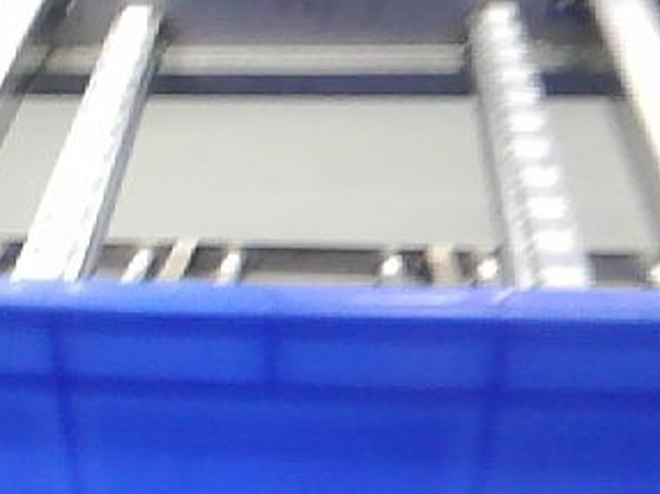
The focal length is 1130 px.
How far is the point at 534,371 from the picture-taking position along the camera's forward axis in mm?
363

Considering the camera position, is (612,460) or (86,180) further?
(86,180)

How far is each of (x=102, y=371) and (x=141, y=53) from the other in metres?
0.61

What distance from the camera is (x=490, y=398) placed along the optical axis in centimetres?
36.9

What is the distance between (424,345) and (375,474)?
0.06 metres

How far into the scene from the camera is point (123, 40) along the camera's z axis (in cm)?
94.8

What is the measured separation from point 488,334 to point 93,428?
135 millimetres

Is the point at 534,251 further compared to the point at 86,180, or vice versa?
the point at 86,180

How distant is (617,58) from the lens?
88.2 cm

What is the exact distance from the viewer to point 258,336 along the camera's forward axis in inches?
13.96

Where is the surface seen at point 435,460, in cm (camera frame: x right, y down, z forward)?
(3.5, 7.2, 38.4)

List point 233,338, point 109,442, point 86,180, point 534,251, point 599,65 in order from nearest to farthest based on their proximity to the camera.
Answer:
point 233,338 < point 109,442 < point 534,251 < point 86,180 < point 599,65

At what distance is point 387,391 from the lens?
367 millimetres

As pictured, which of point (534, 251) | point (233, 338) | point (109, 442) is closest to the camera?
point (233, 338)

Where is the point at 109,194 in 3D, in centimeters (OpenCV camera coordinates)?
(-15.1, -3.7, 77.1)

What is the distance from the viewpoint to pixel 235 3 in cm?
100.6

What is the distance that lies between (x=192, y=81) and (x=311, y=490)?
0.69m

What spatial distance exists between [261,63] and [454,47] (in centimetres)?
16.7

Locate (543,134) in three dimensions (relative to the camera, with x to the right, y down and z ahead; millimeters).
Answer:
(144, -76, 815)

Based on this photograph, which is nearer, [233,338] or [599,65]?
[233,338]

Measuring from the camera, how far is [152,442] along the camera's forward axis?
380 mm

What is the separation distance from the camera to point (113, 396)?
1.209 feet

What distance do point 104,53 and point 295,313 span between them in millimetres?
643
